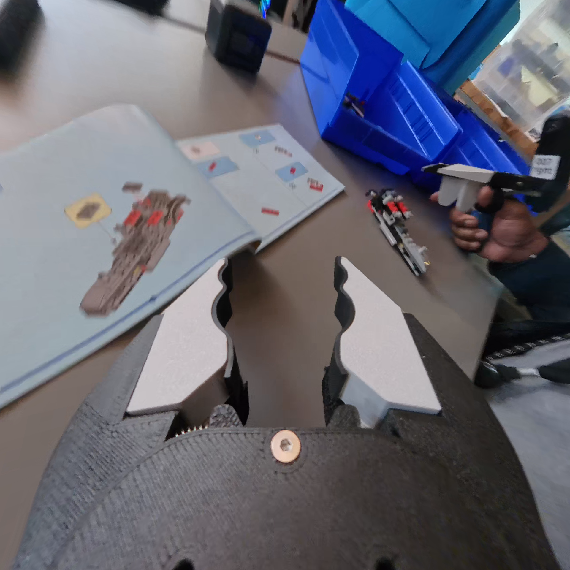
The spot at (480, 156) lies at roughly 0.54m from the camera.
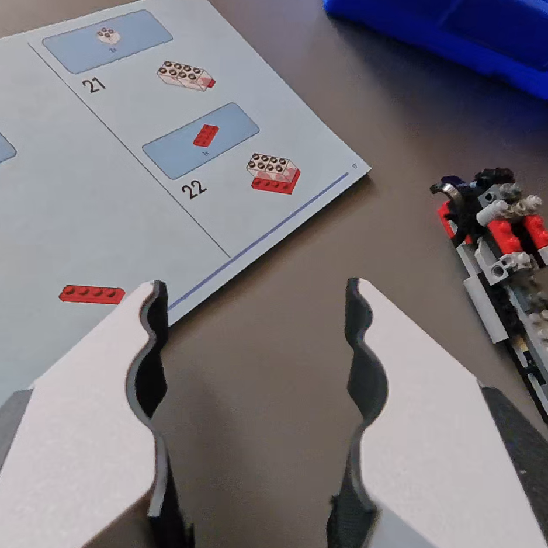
The spot at (367, 92) lies at roughly 0.27m from the camera.
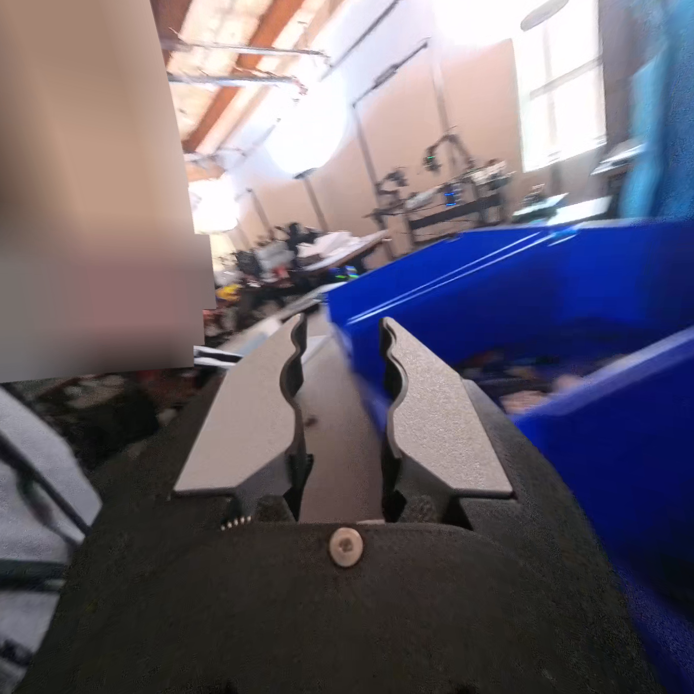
The spot at (619, 110) lies at roughly 2.37m from the camera.
